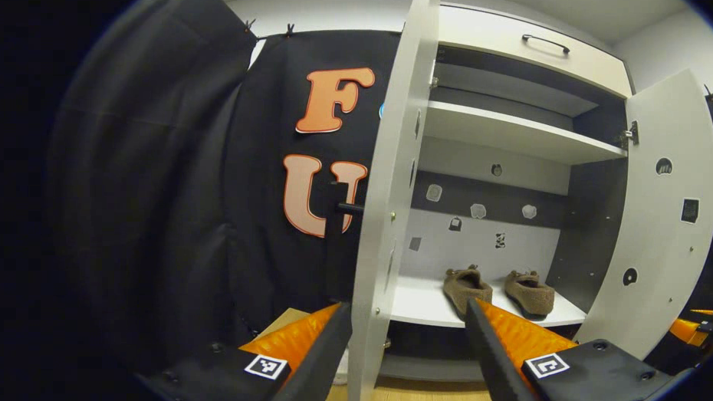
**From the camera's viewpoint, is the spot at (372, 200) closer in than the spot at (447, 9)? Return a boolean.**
true

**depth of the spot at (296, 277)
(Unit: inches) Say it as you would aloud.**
thirty-six inches

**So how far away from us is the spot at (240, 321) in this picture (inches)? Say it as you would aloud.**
thirty-seven inches

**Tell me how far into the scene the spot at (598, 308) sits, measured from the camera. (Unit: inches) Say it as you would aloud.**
twelve inches

